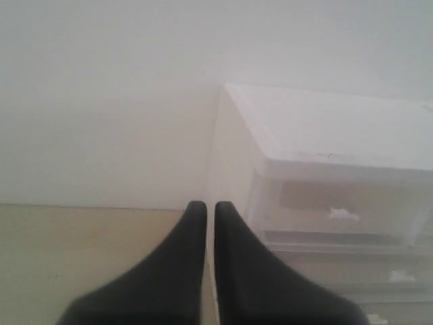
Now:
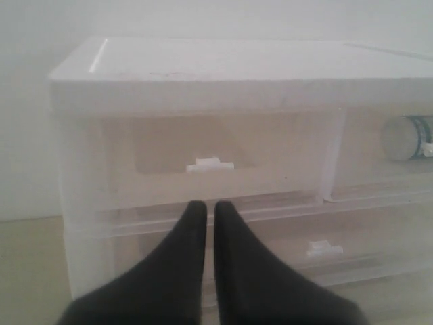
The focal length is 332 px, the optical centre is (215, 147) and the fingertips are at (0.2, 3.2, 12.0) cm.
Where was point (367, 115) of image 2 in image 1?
out of view
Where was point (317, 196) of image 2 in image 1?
[404, 242]
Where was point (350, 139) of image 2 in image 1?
out of view
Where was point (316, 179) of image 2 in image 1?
[406, 230]
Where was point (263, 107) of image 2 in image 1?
[387, 183]
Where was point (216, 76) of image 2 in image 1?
[358, 160]
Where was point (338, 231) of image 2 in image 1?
[413, 266]
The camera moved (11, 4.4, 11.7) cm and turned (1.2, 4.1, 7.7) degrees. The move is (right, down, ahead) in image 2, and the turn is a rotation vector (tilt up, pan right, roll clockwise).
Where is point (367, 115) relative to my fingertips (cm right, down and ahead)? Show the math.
Match in image 1: out of view, so can't triangulate
Depth ≈ 24.0 cm
Right of the camera = (x - centre x) · depth / focal length = (367 - 215) · 24.0 / 332 = 11.0 cm
Down from the camera = (y - centre y) · depth / focal length = (115 - 147) · 24.0 / 332 = -2.3 cm
Offset = (right, down, depth) - fingertips = (11.0, -2.3, 24.0) - (0.2, 3.2, 12.0) = (10.8, -5.5, 12.0) cm
Between the fingers? no
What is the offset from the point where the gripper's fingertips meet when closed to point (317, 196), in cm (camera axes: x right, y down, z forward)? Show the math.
Match in image 1: (404, 242)
Lens distortion: small
Without the rotation = (404, 242) rotated by (-1.2, -4.1, -7.7) degrees = (386, 222)
Shift in x = 386 - 317 = 69 px
Pixels from centre = 386 - 215 = 171 px
Depth = (focal length · move right - pixels from centre · move ahead) / shift = (332 · 11 - 171 · 11.7) / 69 = (3652 - 2000.7) / 69 = 1651.3 / 69 = 23.9 cm
Right of the camera = (x - centre x) · depth / focal length = (317 - 215) · 23.9 / 332 = 7.3 cm
Down from the camera = (y - centre y) · depth / focal length = (196 - 147) · 23.9 / 332 = 3.5 cm
Offset = (right, down, depth) - fingertips = (7.3, 3.5, 23.9) - (0.2, 3.2, 12.0) = (7.1, 0.3, 11.9) cm
Between the fingers? no
